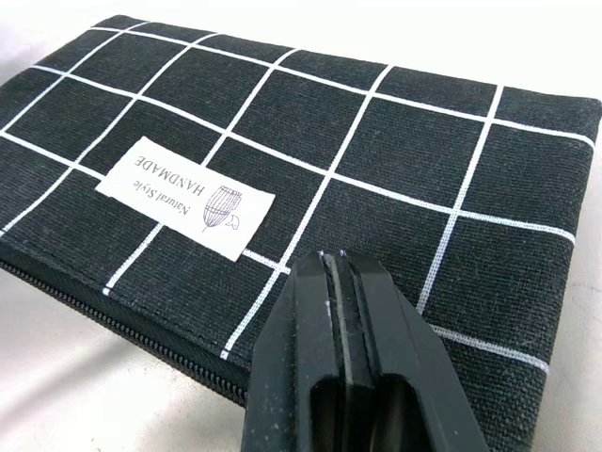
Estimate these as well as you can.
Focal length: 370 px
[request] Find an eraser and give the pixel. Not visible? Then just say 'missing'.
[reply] missing
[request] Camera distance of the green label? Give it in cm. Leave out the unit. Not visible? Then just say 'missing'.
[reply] missing
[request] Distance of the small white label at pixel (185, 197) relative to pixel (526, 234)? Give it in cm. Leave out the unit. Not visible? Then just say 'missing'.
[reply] 10.1
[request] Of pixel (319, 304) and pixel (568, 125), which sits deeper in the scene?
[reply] pixel (568, 125)
